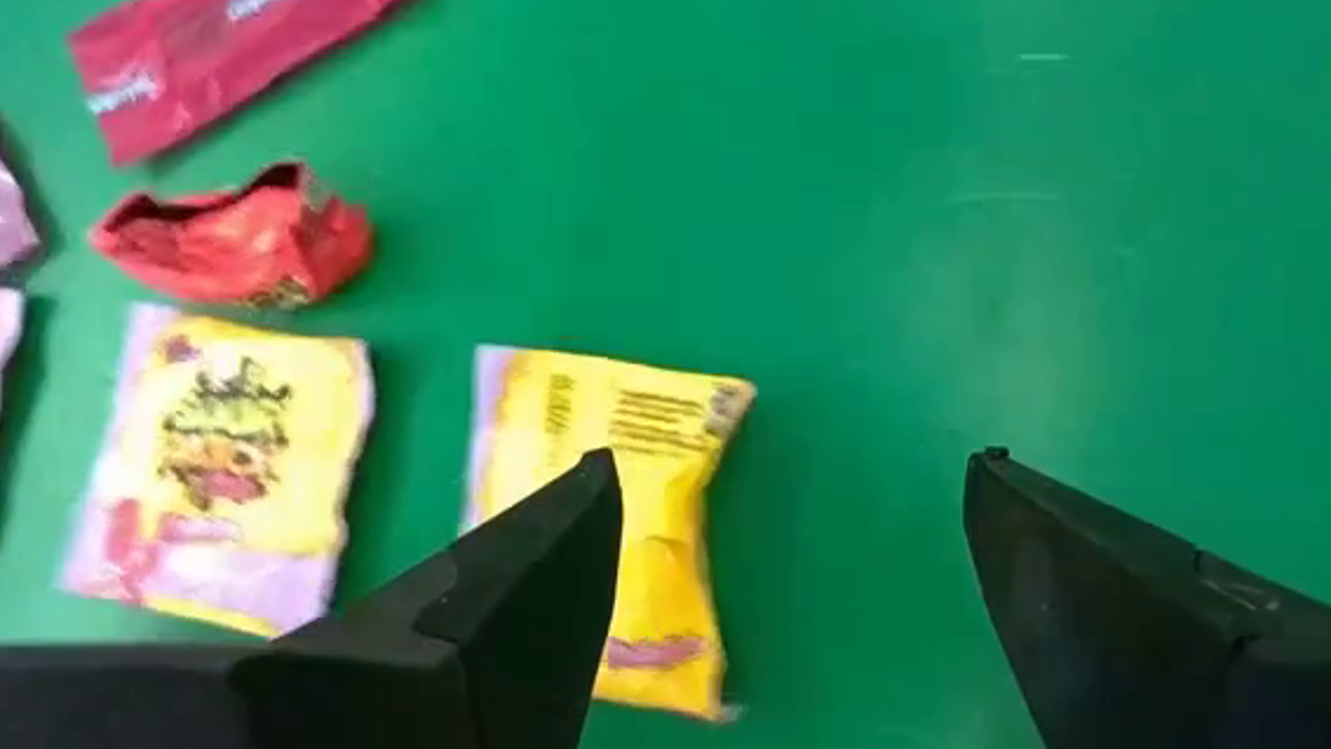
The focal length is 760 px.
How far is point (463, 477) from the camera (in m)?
0.200
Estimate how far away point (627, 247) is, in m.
0.201
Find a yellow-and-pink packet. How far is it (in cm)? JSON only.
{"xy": [224, 468], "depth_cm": 20.3}
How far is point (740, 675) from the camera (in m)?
0.181
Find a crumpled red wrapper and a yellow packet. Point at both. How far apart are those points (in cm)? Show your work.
Crumpled red wrapper: at (235, 245), depth ~ 20.5 cm
Yellow packet: at (660, 524), depth ~ 17.5 cm
Difference across the image ~ 13.7 cm
Depth difference = 20.5 - 17.5 = 3.0 cm
Distance = sqrt(difference across the image**2 + depth difference**2) = sqrt(13.7**2 + 3.0**2) = 14.0 cm
